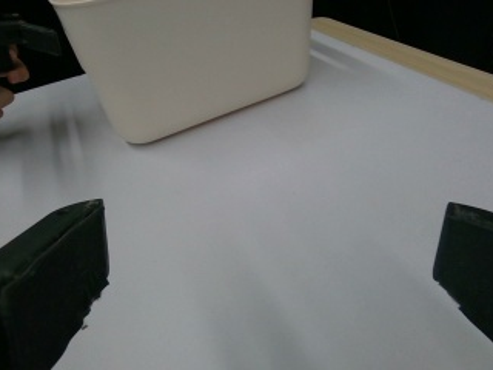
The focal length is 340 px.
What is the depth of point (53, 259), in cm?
6.8
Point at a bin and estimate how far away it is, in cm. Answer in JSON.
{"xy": [196, 53], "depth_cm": 32.3}
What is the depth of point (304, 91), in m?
0.409
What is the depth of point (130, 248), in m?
0.270
